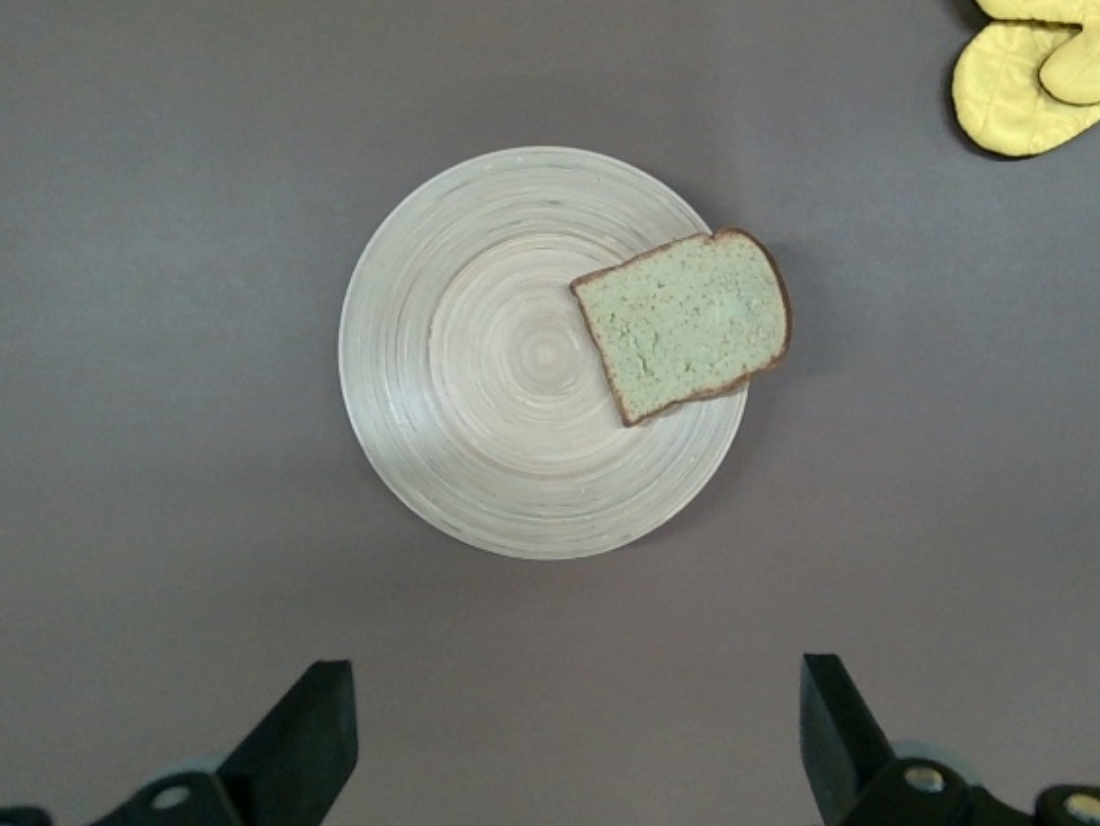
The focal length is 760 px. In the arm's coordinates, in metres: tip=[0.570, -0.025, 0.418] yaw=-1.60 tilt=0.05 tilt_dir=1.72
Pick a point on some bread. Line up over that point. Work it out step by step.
Bread: pixel (690, 318)
Going straight down, the gripper lands at: (642, 419)
Offset right in the image: about 0.035 m
Offset up in the image: about 0.073 m
Image right, in the arm's axes = (cos(yaw), sin(yaw)) = (cos(-1.60), sin(-1.60)) = (-0.029, -1.000)
Image up, in the arm's axes = (-sin(yaw), cos(yaw)) = (1.000, -0.029)
Move = offset right * image right + offset up * image up = 0.035 * (-0.029, -1.000) + 0.073 * (1.000, -0.029) = (0.072, -0.037) m
New position = tip + move = (0.570, -0.025) + (0.072, -0.037) = (0.642, -0.062) m
Length of the move = sqrt(0.072^2 + (-0.037)^2) = 0.081 m
Lined up to begin with (within 0.02 m)? 0.081 >= 0.02, so no
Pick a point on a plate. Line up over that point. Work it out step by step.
Plate: pixel (481, 412)
Going straight down, the gripper lands at: (642, 419)
Offset right in the image: about -0.125 m
Offset up in the image: about 0.003 m
Image right, in the arm's axes = (cos(yaw), sin(yaw)) = (cos(-1.60), sin(-1.60)) = (-0.029, -1.000)
Image up, in the arm's axes = (-sin(yaw), cos(yaw)) = (1.000, -0.029)
Move = offset right * image right + offset up * image up = -0.125 * (-0.029, -1.000) + 0.003 * (1.000, -0.029) = (0.007, 0.125) m
New position = tip + move = (0.570, -0.025) + (0.007, 0.125) = (0.577, 0.100) m
Length of the move = sqrt(0.007^2 + 0.125^2) = 0.125 m
Lined up to begin with (within 0.02 m)? 0.125 >= 0.02, so no
